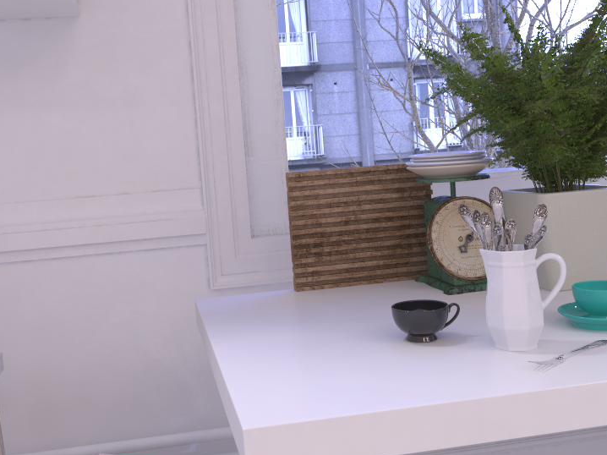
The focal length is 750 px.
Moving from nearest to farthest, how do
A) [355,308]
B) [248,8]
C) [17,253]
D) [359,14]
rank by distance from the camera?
[355,308]
[17,253]
[248,8]
[359,14]

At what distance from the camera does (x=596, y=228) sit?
1.31 metres

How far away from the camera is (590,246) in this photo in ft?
4.31

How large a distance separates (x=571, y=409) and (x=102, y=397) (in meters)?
1.19

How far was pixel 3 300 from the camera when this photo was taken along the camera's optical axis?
167 cm

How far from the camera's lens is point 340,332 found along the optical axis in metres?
1.14

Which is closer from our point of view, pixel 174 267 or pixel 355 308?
pixel 355 308

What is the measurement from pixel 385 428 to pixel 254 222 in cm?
106

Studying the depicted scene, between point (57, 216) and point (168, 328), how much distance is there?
366 millimetres

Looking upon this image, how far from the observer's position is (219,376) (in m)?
1.02

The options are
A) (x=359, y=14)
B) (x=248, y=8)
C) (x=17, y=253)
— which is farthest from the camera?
(x=359, y=14)

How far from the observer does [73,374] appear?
172 centimetres

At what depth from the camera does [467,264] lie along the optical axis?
4.56ft

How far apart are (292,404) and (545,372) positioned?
298 mm

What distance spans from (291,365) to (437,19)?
3055mm

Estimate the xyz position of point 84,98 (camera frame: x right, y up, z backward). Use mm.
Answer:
(-496, 293, -1671)

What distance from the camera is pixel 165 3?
169 cm

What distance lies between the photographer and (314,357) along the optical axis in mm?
1013

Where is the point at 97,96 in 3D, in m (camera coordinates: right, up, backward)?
(-0.47, 0.30, -1.68)

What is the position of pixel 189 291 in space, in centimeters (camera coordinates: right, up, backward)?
(-27, -15, -176)

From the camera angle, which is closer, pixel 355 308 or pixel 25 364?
pixel 355 308

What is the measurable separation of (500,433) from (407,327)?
0.80ft

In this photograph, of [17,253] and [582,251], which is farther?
[17,253]
